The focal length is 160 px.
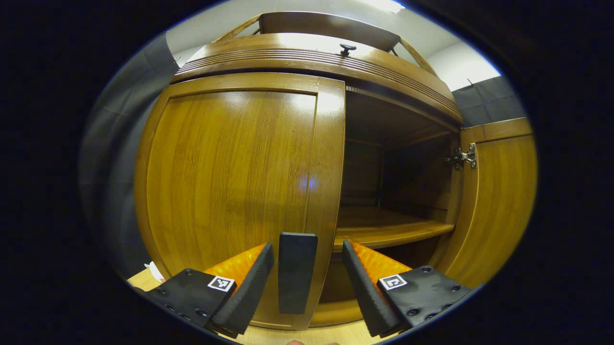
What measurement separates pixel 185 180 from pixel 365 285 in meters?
0.191

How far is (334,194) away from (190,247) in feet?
0.611

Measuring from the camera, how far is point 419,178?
1.043 feet

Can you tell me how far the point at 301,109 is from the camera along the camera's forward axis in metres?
0.148

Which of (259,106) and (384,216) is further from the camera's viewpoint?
(384,216)

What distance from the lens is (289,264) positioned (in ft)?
0.351

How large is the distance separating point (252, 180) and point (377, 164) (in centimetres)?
48.8

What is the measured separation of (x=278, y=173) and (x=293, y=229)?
0.065 m

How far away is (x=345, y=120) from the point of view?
15.3 centimetres

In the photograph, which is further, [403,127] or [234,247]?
[403,127]

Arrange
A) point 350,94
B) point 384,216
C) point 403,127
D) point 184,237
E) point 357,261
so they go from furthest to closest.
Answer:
point 384,216 → point 403,127 → point 350,94 → point 184,237 → point 357,261

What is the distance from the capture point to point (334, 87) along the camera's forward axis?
0.151 meters

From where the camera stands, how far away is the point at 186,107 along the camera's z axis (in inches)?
5.06

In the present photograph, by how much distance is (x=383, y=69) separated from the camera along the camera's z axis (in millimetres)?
159

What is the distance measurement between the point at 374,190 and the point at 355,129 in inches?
11.61

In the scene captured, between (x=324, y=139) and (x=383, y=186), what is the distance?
438mm

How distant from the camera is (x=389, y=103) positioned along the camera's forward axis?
17.4cm

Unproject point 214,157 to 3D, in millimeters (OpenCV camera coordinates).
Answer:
(-93, -20, 136)

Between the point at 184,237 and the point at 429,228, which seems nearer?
the point at 184,237

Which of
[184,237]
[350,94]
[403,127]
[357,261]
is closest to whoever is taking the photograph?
[357,261]

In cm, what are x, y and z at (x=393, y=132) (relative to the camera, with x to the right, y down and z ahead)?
(20.3, -11.1, 30.3)

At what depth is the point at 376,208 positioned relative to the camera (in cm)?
48.2

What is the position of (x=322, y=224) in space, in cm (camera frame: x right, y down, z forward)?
(1.7, 5.7, 14.8)
